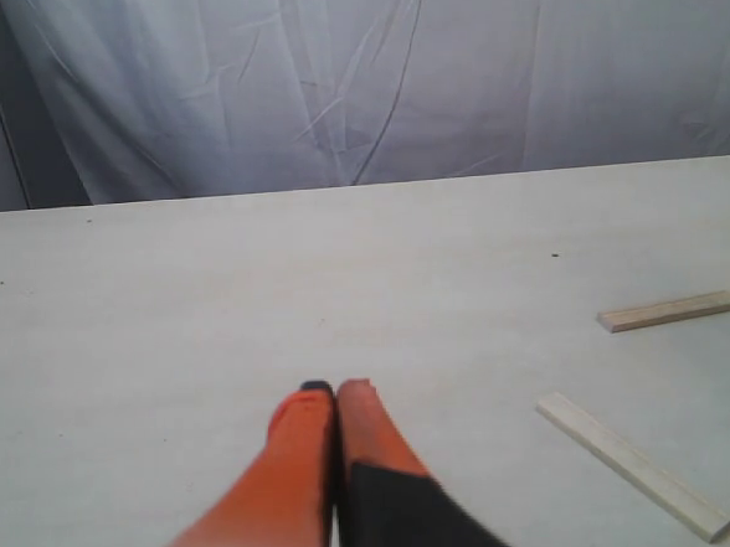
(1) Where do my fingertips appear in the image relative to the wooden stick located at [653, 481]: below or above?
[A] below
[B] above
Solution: [B] above
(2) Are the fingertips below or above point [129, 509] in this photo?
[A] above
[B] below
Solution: [A] above
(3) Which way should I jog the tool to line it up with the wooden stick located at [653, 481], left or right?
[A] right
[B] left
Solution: [A] right
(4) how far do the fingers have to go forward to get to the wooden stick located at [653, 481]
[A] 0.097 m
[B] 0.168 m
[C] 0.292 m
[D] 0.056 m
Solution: [B] 0.168 m
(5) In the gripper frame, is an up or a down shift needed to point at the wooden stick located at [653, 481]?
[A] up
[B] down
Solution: [B] down
